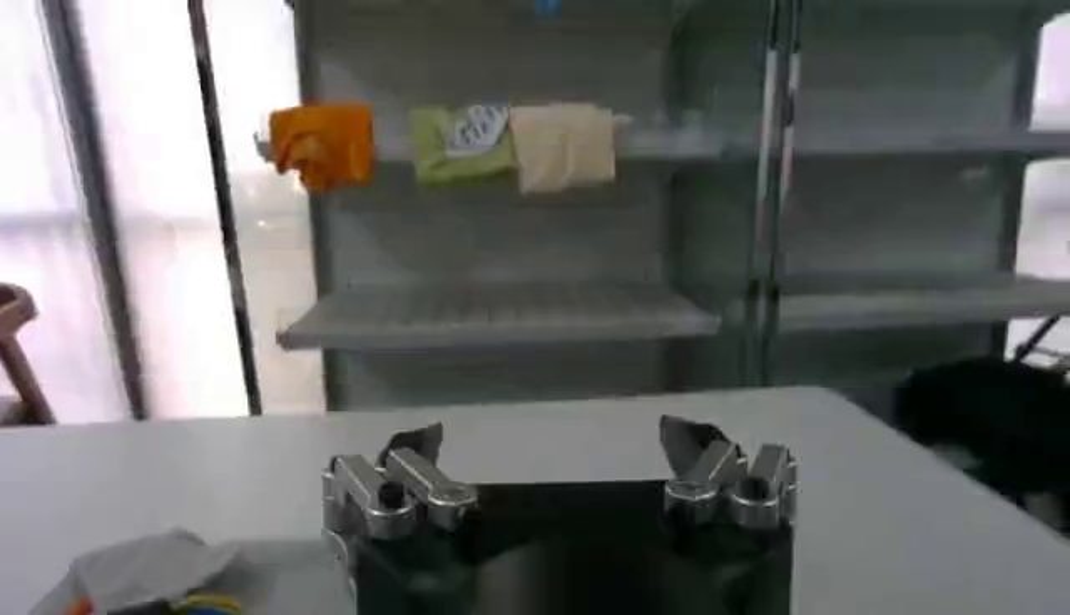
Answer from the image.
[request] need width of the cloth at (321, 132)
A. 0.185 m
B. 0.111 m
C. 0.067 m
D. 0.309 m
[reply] A
